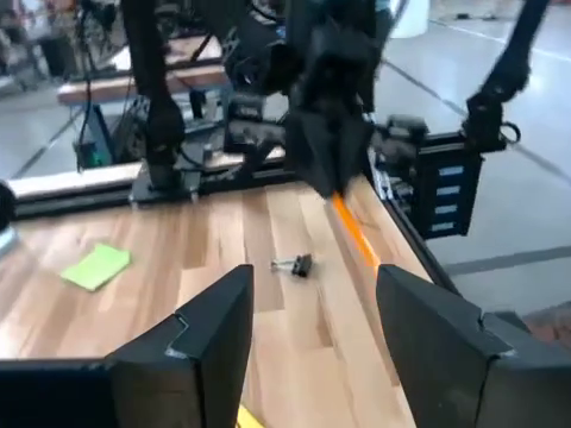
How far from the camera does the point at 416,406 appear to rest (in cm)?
8.4

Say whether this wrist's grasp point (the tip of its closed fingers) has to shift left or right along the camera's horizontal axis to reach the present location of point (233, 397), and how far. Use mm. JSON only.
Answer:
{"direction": "left", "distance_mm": 22}

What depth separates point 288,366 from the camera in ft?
1.29

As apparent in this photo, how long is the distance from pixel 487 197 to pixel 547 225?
1.089 feet

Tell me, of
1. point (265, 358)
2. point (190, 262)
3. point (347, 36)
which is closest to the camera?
point (347, 36)

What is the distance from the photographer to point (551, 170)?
7.482 ft

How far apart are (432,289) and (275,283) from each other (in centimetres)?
41.8

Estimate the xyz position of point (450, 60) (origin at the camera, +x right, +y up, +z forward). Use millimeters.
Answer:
(1804, 1688, 4192)

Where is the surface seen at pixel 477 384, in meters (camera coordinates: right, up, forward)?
(0.032, -0.028, 0.062)

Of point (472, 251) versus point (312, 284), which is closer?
point (312, 284)

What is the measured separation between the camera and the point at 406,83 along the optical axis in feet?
12.30

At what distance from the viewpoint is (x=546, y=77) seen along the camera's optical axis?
366.8 cm

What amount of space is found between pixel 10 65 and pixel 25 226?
5801 millimetres

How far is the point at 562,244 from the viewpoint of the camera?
175.0cm

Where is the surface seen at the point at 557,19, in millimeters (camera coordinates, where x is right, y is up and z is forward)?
(3743, 2679, 5239)

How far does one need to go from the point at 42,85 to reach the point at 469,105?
234.74 inches

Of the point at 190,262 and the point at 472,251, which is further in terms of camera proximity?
the point at 472,251

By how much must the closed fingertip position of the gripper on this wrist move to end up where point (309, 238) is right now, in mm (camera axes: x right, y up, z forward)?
(25, -16, 459)

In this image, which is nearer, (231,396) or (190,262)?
(231,396)

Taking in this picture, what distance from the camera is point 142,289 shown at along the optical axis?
1.680 feet

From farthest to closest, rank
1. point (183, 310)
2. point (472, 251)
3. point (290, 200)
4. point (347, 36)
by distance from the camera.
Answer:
point (472, 251) → point (290, 200) → point (347, 36) → point (183, 310)

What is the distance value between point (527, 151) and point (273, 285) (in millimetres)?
2631

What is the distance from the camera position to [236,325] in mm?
81

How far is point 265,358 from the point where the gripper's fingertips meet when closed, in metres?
0.32

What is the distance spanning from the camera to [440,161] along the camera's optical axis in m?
0.72

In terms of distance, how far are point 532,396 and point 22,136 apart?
4495 millimetres

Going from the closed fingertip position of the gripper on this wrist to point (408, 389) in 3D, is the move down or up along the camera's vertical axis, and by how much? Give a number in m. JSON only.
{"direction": "down", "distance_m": 0.021}
